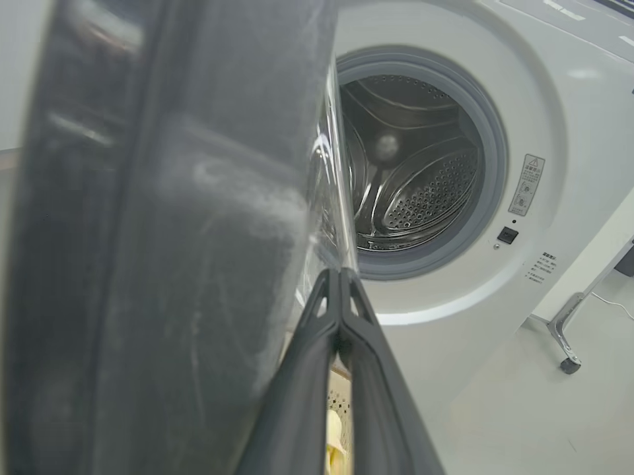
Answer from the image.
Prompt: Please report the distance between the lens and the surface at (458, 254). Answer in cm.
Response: 49.6

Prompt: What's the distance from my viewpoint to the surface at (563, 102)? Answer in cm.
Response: 37.3

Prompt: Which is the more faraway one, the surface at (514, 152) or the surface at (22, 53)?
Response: surface at (22, 53)

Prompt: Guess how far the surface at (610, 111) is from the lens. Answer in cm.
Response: 36.2

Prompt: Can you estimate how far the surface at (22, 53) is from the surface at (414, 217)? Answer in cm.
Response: 113.3

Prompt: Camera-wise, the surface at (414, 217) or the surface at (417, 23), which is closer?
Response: surface at (417, 23)

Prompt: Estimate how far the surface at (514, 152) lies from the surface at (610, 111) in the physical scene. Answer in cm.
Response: 11.3

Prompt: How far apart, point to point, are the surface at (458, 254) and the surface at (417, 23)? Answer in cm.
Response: 32.6

